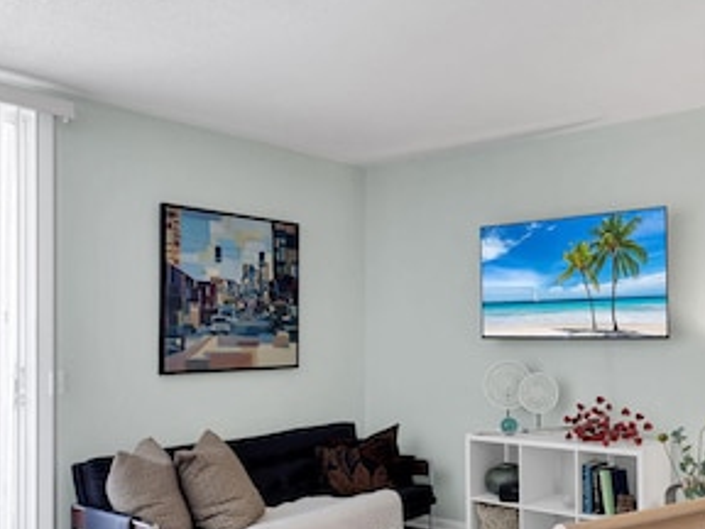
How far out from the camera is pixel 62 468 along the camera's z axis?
4067 mm

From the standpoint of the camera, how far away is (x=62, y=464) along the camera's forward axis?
4073 millimetres

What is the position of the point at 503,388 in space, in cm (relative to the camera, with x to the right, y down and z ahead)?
(94, 77, 463)

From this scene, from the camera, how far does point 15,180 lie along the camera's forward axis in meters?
4.03

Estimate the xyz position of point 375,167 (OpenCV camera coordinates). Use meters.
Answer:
(0.20, -0.68, 5.67)

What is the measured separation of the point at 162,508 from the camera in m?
3.61

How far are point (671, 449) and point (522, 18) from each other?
93.1 inches

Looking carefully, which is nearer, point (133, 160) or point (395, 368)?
point (133, 160)

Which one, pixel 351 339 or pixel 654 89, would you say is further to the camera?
pixel 351 339

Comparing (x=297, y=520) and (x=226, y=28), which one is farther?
(x=297, y=520)

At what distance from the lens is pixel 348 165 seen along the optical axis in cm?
563

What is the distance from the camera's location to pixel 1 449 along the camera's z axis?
386cm

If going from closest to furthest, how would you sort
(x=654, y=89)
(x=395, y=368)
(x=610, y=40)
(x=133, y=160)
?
(x=610, y=40) → (x=654, y=89) → (x=133, y=160) → (x=395, y=368)

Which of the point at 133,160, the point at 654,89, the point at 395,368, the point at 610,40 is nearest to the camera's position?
the point at 610,40

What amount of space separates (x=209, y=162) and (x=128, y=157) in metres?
0.50

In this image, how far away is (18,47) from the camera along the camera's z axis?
3.61 meters

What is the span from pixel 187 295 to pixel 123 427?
0.80m

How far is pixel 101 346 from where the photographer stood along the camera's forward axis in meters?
4.26

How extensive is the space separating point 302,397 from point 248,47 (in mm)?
2470

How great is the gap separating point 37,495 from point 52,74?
1997mm

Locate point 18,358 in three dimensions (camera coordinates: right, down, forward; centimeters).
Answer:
(-155, 46, 395)

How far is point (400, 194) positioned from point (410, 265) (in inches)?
20.1

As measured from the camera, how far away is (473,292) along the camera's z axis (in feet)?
16.3
